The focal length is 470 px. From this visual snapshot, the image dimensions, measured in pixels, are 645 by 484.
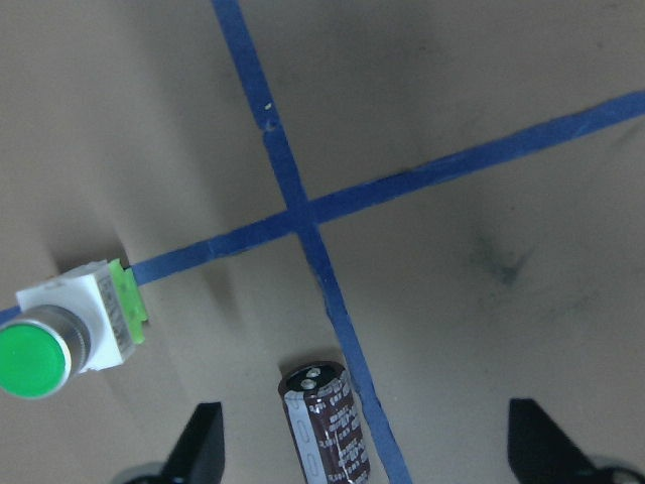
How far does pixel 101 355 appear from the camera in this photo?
172 mm

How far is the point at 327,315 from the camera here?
0.210 metres

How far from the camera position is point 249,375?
214 millimetres

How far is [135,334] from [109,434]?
63 mm

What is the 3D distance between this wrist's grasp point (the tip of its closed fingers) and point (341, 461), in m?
0.046

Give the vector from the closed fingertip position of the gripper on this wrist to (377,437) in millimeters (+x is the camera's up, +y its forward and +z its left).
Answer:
(-35, 62, -12)

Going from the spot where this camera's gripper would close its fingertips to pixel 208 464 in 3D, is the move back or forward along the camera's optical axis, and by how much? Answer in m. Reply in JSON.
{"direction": "back", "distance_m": 0.032}

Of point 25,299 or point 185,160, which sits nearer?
point 25,299

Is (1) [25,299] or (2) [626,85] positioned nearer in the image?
(1) [25,299]

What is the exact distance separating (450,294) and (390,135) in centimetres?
7.6

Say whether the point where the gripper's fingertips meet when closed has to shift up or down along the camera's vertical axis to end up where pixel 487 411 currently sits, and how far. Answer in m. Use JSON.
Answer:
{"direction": "down", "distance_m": 0.023}

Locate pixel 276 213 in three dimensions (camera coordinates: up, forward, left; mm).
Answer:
(12, 201, 22)

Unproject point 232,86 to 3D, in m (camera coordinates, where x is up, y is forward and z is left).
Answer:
(0.063, 0.190, 0.039)

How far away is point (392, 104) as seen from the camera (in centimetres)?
19.4

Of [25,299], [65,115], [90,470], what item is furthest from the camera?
[90,470]

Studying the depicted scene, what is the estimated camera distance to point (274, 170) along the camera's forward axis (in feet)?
0.647

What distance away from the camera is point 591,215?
0.675ft

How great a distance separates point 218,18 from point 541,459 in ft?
0.617

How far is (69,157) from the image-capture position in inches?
7.60

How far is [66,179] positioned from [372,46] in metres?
0.138

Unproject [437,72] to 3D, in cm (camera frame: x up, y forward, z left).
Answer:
(7.0, 19.2, -4.6)

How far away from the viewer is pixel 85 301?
0.167 m

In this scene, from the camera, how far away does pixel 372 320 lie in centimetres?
21.1

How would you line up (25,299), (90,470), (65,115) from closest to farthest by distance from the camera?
(25,299) < (65,115) < (90,470)

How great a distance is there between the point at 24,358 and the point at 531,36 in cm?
22.0

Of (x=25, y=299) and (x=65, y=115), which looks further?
(x=65, y=115)

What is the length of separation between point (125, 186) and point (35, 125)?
4.3 cm
